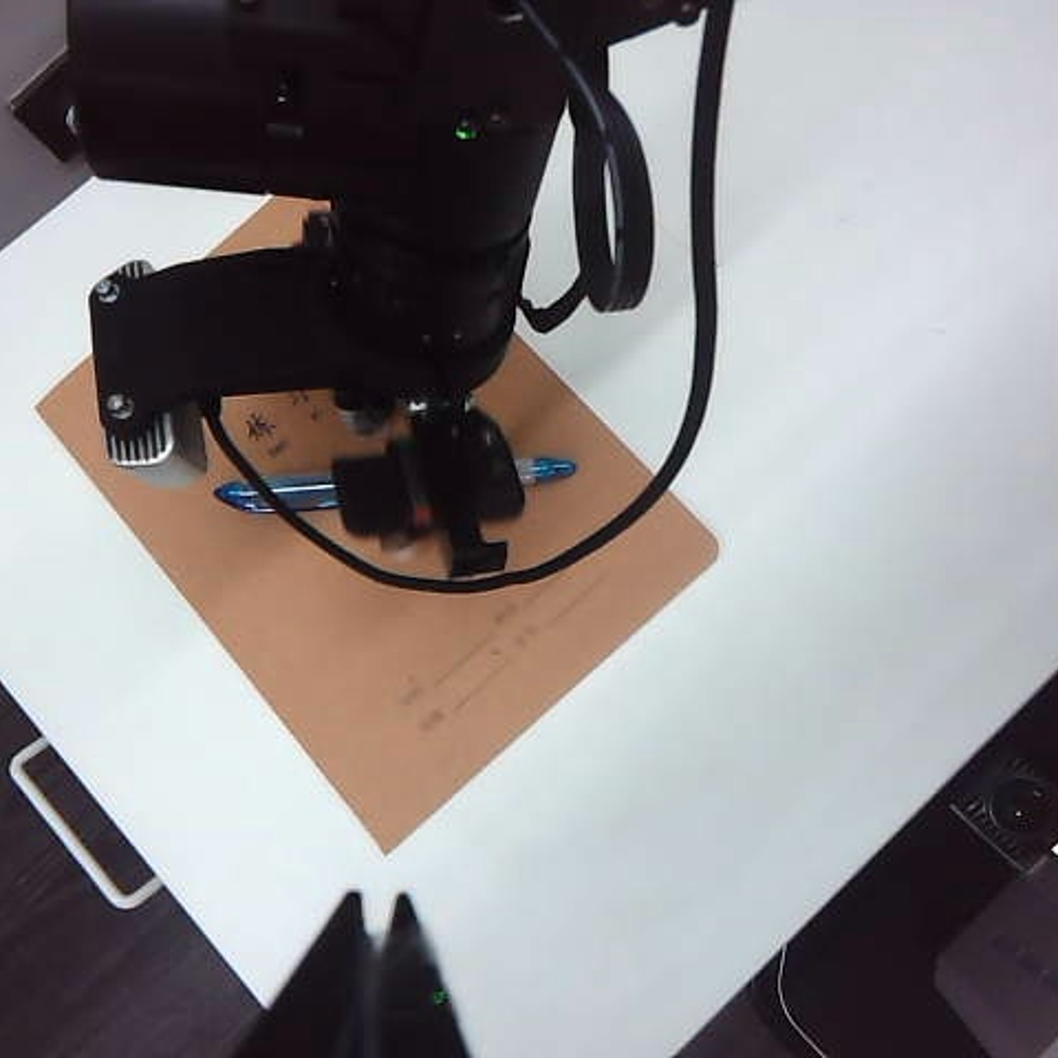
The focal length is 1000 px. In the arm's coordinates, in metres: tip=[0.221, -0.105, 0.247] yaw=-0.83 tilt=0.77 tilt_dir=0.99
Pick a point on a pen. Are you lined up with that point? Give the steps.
Pen: at (303, 490)
Going straight down, the gripper lands at: (622, 818)
Error right in the image: about -0.129 m
Error up in the image: about 0.127 m
Image right, in the arm's axes = (cos(yaw), sin(yaw)) = (cos(-0.83), sin(-0.83)) = (0.675, -0.738)
Image up, in the arm's axes = (-sin(yaw), cos(yaw)) = (0.738, 0.675)
Move = error right * image right + error up * image up = -0.129 * (0.675, -0.738) + 0.127 * (0.738, 0.675) = (0.007, 0.181) m
Goal = tip + move = (0.221, -0.105) + (0.007, 0.181) = (0.228, 0.076) m
Distance to move = sqrt(0.007^2 + 0.181^2) = 0.181 m
Lined up (within 0.02 m)? 0.181 >= 0.02, so no
